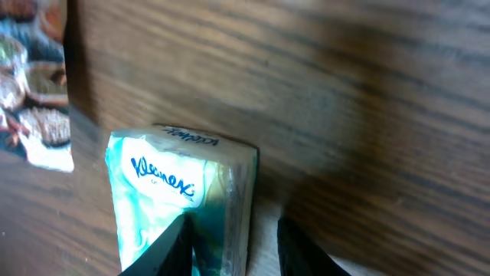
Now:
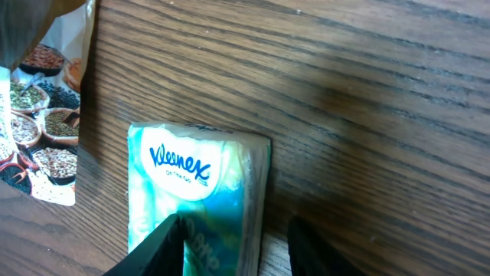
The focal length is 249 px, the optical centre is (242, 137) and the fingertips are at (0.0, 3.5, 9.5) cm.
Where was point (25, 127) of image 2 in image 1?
[5, 85]
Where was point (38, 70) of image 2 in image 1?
[7, 15]
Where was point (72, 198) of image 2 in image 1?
[70, 162]
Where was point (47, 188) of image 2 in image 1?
[43, 153]
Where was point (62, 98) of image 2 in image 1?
[42, 51]
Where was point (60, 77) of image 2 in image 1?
[37, 26]
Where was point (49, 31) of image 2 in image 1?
out of view
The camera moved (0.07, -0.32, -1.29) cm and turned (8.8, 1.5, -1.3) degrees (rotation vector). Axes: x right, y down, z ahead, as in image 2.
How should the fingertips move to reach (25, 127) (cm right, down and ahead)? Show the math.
Same point in image 1: (5, 85)
Lens distortion: small
With the camera's turn undone = (5, 85) rotated by (-8.8, -1.5, 1.3) degrees = (-2, 118)
Disparity in x = -2 - 25 = -27 px
Pixels from centre = -2 - 242 = -244 px
Depth = (focal length · move right - pixels from centre · move ahead) / disparity = (249 · 0.07 - (-244) · (-1.29)) / (-27) = (17.43 - 314.76) / (-27) = -297.33 / (-27) = 11.0 cm
Right of the camera = (x - centre x) · depth / focal length = (25 - 242) · 11.0 / 249 = -9.6 cm
Down from the camera = (y - centre y) · depth / focal length = (127 - 137) · 11.0 / 249 = -0.4 cm
Offset = (right, down, depth) - fingertips = (-9.6, -0.4, 11.0) - (0.0, 3.5, 9.5) = (-9.6, -3.9, 1.5) cm
Would closing now pinch that exact spot? no
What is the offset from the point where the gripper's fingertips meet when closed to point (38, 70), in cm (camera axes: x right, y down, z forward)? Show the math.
Same point in image 1: (7, 15)
Lens distortion: small
With the camera's turn undone = (7, 15) rotated by (-8.8, -1.5, 1.3) degrees = (12, 52)
Disparity in x = 12 - 38 = -26 px
Pixels from centre = 12 - 242 = -230 px
Depth = (focal length · move right - pixels from centre · move ahead) / disparity = (249 · 0.07 - (-230) · (-1.29)) / (-26) = (17.43 - 296.7) / (-26) = -279.27 / (-26) = 10.7 cm
Right of the camera ≈ -8.9 cm
Down from the camera ≈ -2.9 cm
Offset = (right, down, depth) - fingertips = (-8.9, -2.9, 10.7) - (0.0, 3.5, 9.5) = (-8.9, -6.4, 1.2) cm
Would closing now pinch that exact spot? no
